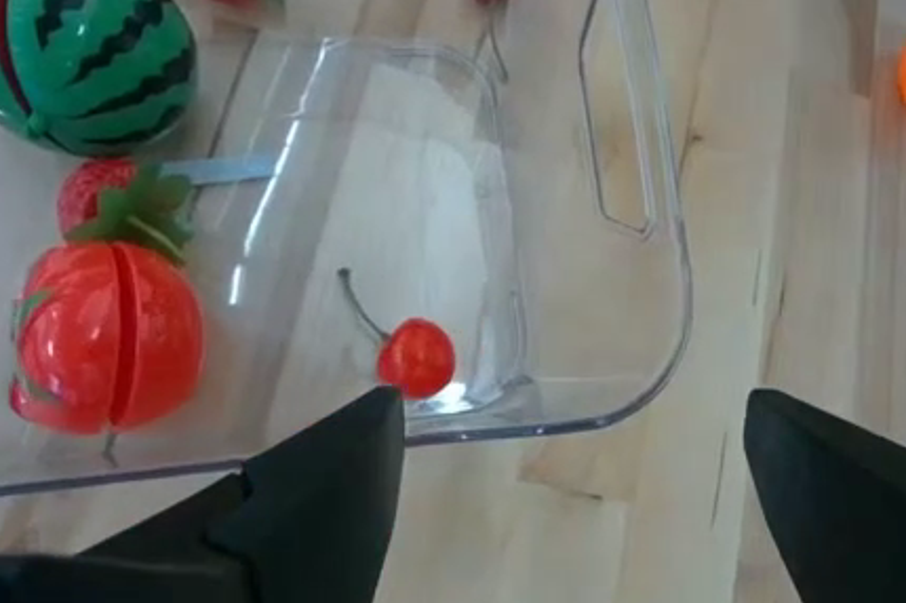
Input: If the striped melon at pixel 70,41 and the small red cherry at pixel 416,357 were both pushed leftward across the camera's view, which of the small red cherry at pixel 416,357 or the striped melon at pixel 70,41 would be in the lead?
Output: the striped melon
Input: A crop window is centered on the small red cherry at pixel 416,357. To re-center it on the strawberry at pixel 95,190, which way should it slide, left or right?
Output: left
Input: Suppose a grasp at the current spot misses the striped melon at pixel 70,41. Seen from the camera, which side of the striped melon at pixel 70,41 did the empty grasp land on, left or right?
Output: right
